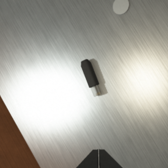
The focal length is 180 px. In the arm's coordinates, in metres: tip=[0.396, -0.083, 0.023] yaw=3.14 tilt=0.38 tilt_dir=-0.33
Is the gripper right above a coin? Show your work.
Coin: at (120, 6)
Spot straight below the gripper: (125, 124)
Gap right in the picture ≈ -0.006 m
Gap up in the picture ≈ 0.166 m
Picture right, in the arm's axes = (cos(yaw), sin(yaw)) = (cos(3.14), sin(3.14)) = (-1.000, 0.002)
Picture up, in the arm's axes = (-sin(yaw), cos(yaw)) = (-0.002, -1.000)
Move = gap right × picture right + gap up × picture up = -0.006 × (-1.000, 0.002) + 0.166 × (-0.002, -1.000) = (0.006, -0.166) m
Goal = tip + move = (0.396, -0.083) + (0.006, -0.166) = (0.402, -0.249) m
Distance to move = √(0.006² + (-0.166)²) = 0.166 m
Lined up (within 0.02 m)? 0.166 ≥ 0.02, so no
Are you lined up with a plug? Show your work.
Plug: at (91, 77)
Spot straight below the gripper: (125, 124)
Gap right in the picture ≈ -0.048 m
Gap up in the picture ≈ 0.070 m
Picture right, in the arm's axes = (cos(yaw), sin(yaw)) = (cos(3.14), sin(3.14)) = (-1.000, 0.002)
Picture up, in the arm's axes = (-sin(yaw), cos(yaw)) = (-0.002, -1.000)
Move = gap right × picture right + gap up × picture up = -0.048 × (-1.000, 0.002) + 0.070 × (-0.002, -1.000) = (0.048, -0.070) m
Goal = tip + move = (0.396, -0.083) + (0.048, -0.070) = (0.444, -0.153) m
Distance to move = √(0.048² + (-0.070)²) = 0.085 m
Lined up (within 0.02 m)? 0.085 ≥ 0.02, so no
